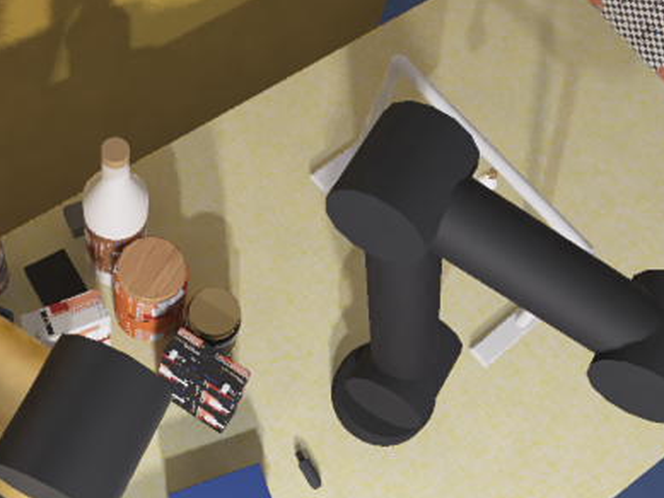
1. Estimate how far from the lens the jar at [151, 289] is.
4.1 feet
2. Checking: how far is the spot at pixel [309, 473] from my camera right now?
4.4 feet
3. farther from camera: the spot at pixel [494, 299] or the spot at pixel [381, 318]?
the spot at pixel [494, 299]
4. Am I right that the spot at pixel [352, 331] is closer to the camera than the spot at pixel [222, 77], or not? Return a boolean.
true
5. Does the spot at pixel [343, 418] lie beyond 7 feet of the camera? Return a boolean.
false
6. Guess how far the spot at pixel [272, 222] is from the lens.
4.9 feet
